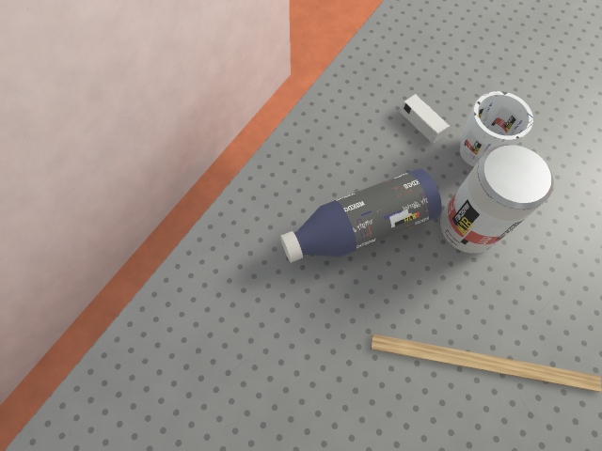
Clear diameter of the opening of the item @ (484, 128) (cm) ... 5.3
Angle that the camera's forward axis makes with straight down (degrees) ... 23
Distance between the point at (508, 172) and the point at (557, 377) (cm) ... 21.2
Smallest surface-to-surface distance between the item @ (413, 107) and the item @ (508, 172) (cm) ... 8.1
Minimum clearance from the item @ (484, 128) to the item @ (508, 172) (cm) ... 3.8
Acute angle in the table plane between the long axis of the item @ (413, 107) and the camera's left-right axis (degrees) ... 53
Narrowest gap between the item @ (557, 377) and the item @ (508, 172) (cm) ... 10.6
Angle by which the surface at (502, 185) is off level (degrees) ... 0
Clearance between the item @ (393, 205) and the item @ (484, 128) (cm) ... 7.0
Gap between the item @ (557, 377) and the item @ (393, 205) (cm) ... 8.4
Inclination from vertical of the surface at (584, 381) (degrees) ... 90
